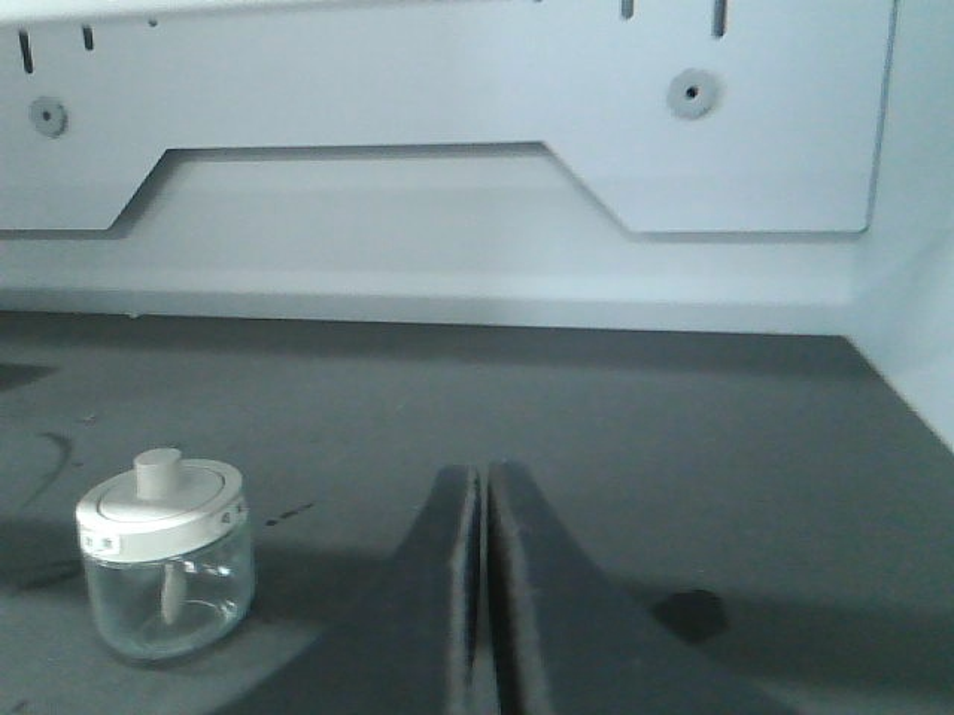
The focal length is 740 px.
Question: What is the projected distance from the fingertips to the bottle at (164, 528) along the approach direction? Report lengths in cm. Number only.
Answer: 20.1

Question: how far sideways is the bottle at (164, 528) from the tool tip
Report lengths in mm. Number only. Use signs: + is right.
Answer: -147

